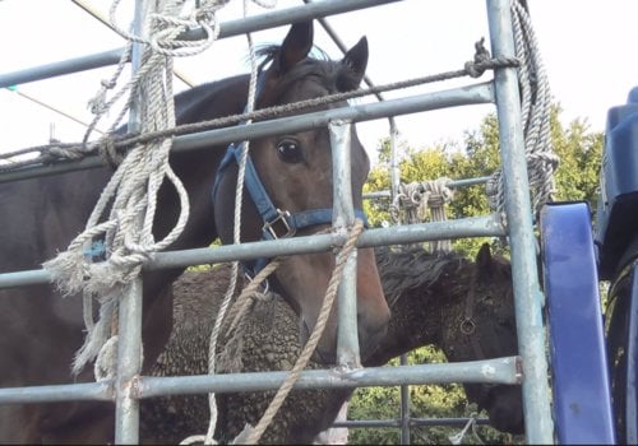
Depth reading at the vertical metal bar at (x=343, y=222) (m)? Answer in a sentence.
In camera coordinates, the vertical metal bar at (x=343, y=222) has a depth of 1.87 m.
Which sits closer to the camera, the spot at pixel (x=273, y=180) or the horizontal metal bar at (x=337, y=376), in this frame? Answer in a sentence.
Weighing the spot at pixel (x=273, y=180) against the horizontal metal bar at (x=337, y=376) for camera distance, the nearer is the horizontal metal bar at (x=337, y=376).
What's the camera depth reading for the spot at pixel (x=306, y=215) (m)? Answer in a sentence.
The spot at pixel (x=306, y=215) has a depth from the camera of 2.33 m.
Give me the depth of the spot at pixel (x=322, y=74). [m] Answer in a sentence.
The spot at pixel (x=322, y=74) has a depth from the camera of 2.54 m.
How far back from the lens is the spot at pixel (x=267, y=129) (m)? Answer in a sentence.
The spot at pixel (x=267, y=129) is at a depth of 1.95 m.
